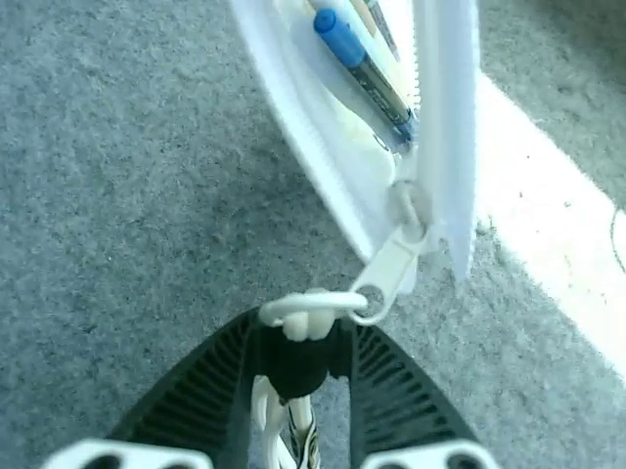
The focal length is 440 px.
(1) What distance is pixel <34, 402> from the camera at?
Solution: 19.3 cm
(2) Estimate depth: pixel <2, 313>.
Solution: 20.3 cm
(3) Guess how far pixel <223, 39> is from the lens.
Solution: 27.9 cm
